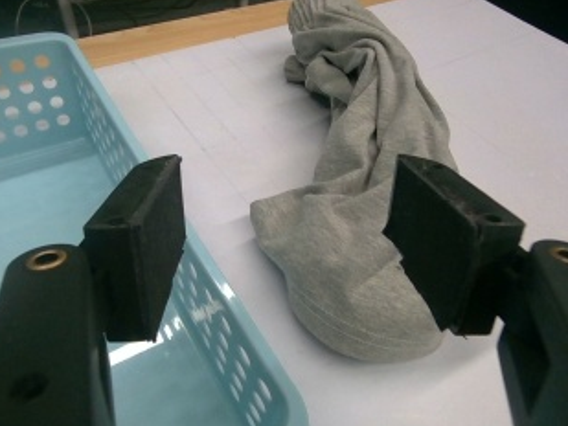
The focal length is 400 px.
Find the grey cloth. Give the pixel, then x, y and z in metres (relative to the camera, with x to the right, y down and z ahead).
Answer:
(364,219), at (0.046, 0.004, 0.232)

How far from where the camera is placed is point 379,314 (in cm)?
21.3

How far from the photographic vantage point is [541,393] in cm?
6.4

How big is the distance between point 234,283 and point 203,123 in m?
0.161

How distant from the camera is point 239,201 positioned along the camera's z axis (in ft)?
0.979

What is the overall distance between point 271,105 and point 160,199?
0.307 metres

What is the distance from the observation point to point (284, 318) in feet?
0.801

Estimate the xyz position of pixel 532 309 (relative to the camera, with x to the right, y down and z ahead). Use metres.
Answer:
(0.043, 0.017, 0.070)

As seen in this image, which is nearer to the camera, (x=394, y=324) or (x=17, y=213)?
(x=394, y=324)

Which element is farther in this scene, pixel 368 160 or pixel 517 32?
pixel 517 32

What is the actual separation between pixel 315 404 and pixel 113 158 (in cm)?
19.1

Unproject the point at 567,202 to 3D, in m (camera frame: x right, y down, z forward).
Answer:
(0.239, -0.009, 0.346)

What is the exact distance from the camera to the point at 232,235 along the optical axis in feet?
0.910

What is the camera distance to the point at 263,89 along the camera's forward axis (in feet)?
1.295

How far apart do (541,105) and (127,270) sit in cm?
49.5

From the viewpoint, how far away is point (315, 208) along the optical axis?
23.7cm

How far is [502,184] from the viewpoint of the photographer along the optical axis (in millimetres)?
349

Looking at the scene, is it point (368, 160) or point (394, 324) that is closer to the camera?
point (394, 324)
